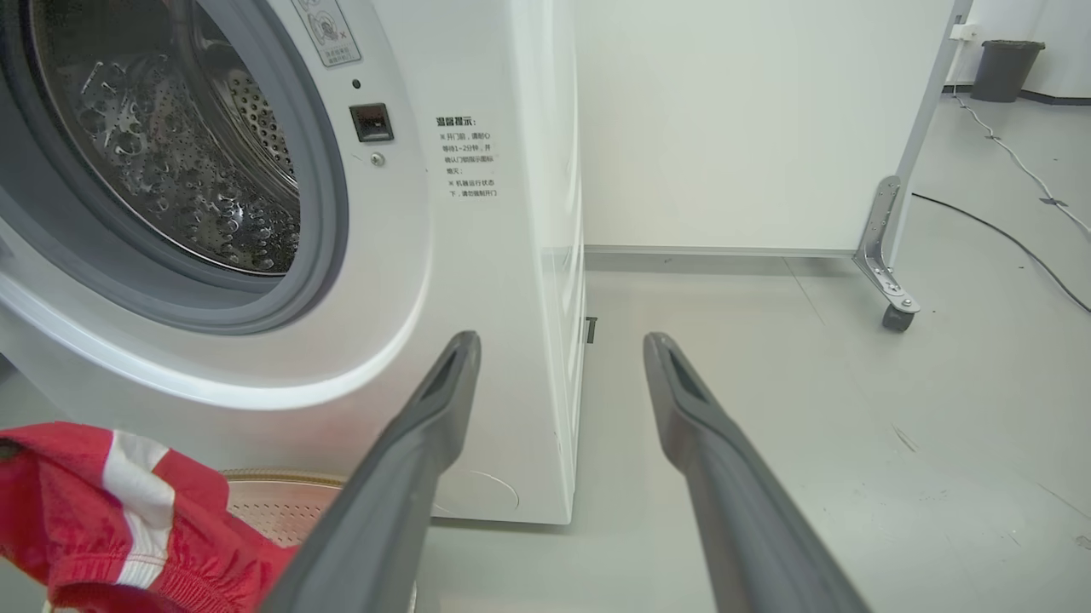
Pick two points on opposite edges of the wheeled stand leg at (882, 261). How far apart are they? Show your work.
Physical span: about 23.9 cm
Opposite edges: (873, 199), (893, 329)
Span in pixels = sqrt((893 - 873)^2 + (329 - 199)^2) = 132 px
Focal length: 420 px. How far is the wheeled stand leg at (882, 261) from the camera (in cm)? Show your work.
Distance from the camera = focal length * physical span / span in pixels = 420 * 23.9 / 132 = 76.0 cm
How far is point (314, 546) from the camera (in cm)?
5.8
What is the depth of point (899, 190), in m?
0.726
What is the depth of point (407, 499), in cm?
6.5
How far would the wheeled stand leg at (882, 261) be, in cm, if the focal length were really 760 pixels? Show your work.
Distance from the camera = focal length * physical span / span in pixels = 760 * 23.9 / 132 = 137.6 cm
